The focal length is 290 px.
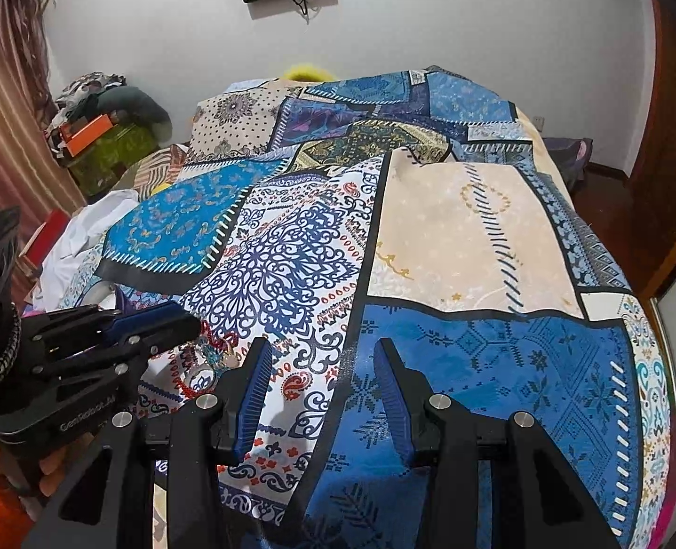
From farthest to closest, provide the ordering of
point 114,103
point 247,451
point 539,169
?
point 114,103, point 539,169, point 247,451

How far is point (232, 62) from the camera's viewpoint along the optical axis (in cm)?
112.4

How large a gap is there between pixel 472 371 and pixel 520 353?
3.3 cm

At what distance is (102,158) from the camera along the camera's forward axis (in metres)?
1.077

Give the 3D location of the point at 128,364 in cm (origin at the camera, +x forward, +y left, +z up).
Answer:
(11.0, 10.1, -4.4)

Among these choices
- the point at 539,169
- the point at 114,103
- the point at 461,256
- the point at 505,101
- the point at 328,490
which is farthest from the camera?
the point at 114,103

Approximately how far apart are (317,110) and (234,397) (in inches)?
25.10

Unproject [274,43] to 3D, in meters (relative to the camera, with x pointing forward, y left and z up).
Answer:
(1.051, 0.282, 1.120)

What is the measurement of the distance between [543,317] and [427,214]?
0.427ft

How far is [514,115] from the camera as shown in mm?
486

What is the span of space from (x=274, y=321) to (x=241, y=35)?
1.523 meters

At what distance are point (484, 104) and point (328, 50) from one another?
0.960m

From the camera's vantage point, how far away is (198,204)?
327 millimetres

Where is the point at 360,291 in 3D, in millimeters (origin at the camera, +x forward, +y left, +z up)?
(177, -13, -10)

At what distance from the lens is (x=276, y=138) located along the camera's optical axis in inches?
21.89

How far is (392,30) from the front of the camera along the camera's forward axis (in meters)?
0.963

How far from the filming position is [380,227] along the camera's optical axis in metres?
0.220

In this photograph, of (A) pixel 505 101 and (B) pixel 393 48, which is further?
(B) pixel 393 48

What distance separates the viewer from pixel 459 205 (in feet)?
0.827

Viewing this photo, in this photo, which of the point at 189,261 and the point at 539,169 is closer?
the point at 189,261

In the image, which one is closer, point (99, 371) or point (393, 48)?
point (99, 371)

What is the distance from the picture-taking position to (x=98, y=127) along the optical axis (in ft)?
3.188

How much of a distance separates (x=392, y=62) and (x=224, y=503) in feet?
5.005
